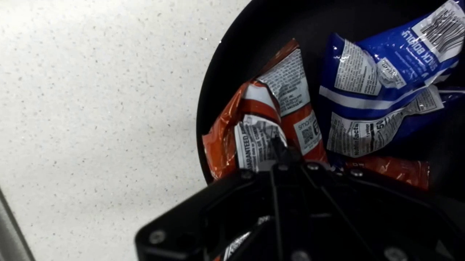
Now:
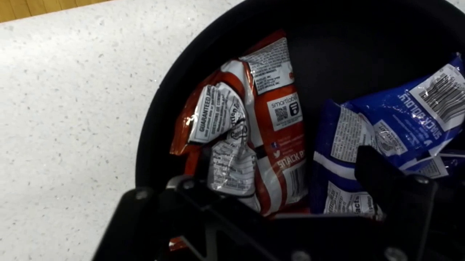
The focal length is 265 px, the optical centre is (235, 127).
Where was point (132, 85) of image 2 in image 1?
[185, 42]
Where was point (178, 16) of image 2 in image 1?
out of view
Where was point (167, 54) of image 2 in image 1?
[218, 14]
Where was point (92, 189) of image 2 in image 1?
[148, 134]
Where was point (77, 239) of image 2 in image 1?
[134, 177]
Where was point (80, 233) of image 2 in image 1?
[137, 172]
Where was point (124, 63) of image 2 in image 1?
[179, 22]
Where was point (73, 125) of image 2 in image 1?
[133, 77]
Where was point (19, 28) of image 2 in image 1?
out of view
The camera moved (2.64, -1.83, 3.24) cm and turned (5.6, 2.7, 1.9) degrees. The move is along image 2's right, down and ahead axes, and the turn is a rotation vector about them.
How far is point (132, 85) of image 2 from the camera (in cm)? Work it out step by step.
Match in image 1: (185, 42)
Lens distortion: small
Corrected for the turn = (185, 42) rotated by (-5.6, -2.7, -1.9) degrees = (171, 71)
Parallax in x = 171 - 132 = 39 px
Pixels from centre = 171 - 235 = -64 px
Depth = (focal length * move right - pixels from centre * move ahead) / parallax = (265 * 2.64 - (-64) * 3.24) / 39 = (699.6 - (-207.36)) / 39 = 906.96 / 39 = 23.3 cm
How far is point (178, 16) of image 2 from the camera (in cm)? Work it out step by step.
Match in image 1: out of view, so can't triangulate
Depth by eye: about 22.0 cm
